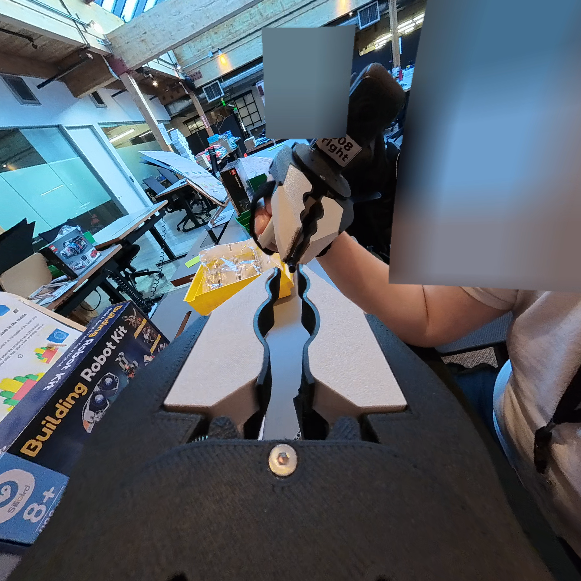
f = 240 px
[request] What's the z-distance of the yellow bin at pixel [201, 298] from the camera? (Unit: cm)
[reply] 66.0 centimeters.
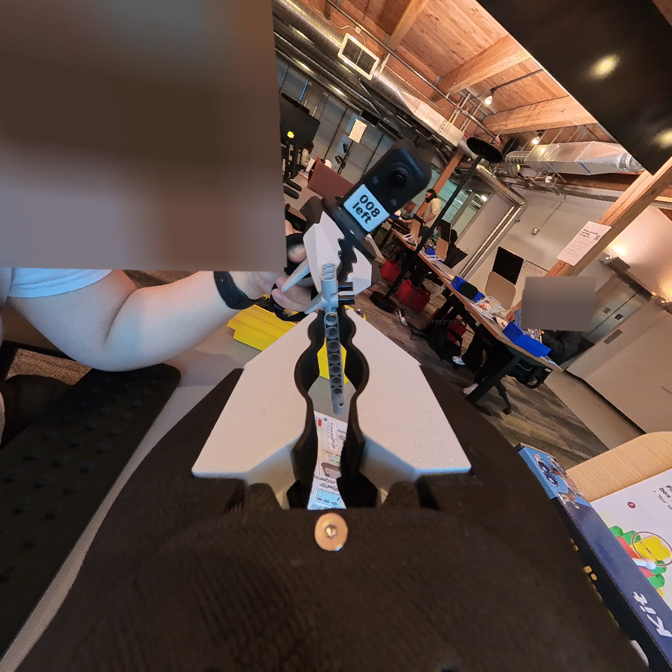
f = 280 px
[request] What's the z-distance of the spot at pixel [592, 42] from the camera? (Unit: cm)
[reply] 203.1 centimeters.
